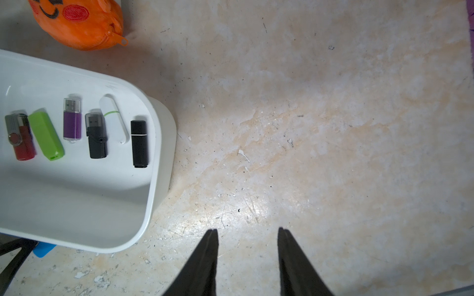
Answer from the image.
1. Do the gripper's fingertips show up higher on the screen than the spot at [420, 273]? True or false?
True
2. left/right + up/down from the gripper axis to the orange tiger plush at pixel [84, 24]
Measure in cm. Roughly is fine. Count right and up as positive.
-16, 12
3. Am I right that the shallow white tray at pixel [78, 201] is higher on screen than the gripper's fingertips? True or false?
True
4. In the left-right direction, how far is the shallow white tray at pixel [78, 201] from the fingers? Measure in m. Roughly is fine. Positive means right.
-0.21
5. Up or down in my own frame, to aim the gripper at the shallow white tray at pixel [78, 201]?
down
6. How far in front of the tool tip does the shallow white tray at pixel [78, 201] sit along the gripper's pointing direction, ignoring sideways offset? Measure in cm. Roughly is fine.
10
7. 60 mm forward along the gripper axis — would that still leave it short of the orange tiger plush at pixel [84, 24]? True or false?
True
